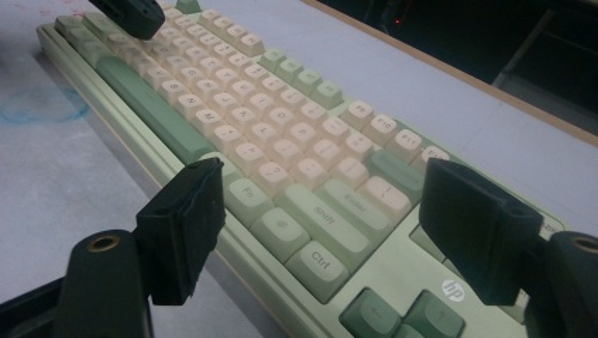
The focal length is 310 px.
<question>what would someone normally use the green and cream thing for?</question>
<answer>it's a keyboard, so it's for typing on a computer.</answer>
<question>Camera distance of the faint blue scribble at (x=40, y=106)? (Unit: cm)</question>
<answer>About 19.9cm.</answer>
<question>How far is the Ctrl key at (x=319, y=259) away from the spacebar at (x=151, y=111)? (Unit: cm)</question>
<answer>About 12.6cm.</answer>
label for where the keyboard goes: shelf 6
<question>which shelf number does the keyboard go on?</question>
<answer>it goes on shelf 6.</answer>
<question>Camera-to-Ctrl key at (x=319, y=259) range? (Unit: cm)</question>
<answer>About 12.8cm.</answer>
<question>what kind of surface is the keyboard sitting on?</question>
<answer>it's on a pale, flat tabletop with a few coloured marks on it.</answer>
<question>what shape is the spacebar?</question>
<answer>it's a long, narrow bar.</answer>
